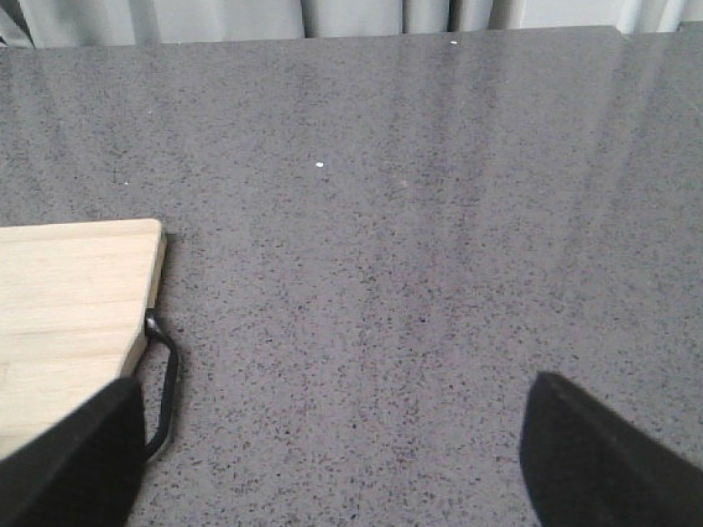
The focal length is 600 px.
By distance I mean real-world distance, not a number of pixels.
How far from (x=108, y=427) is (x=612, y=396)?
302 mm

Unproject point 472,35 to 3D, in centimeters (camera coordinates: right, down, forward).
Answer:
(13.3, -25.2, 67.0)

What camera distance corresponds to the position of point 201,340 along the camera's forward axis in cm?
36.0

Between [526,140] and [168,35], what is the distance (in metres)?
0.41

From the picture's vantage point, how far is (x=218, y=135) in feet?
1.72

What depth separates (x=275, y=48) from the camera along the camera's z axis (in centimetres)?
65.0

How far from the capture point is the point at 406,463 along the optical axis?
0.997 feet

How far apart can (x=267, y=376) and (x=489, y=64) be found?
0.43 meters

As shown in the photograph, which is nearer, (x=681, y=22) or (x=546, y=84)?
(x=546, y=84)

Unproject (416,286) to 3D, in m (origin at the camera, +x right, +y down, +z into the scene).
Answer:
(0.042, 0.015, 0.393)

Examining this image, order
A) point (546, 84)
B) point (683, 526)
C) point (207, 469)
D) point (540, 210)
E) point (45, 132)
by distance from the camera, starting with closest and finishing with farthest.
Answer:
point (683, 526), point (207, 469), point (540, 210), point (45, 132), point (546, 84)

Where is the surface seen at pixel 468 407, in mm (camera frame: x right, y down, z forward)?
(62, 77, 327)

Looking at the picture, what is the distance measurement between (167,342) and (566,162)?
34.0 cm

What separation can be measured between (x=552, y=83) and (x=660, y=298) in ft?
0.93

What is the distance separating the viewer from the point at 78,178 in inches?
18.85

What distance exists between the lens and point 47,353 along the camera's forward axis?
1.089 ft

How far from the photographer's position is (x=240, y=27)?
656mm

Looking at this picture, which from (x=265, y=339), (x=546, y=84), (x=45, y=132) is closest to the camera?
(x=265, y=339)

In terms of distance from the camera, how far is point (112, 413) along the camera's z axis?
0.10 meters

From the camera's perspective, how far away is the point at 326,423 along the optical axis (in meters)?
0.32

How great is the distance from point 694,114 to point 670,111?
20 mm

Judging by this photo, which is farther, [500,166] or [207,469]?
[500,166]

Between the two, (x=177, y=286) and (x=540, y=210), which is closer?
(x=177, y=286)
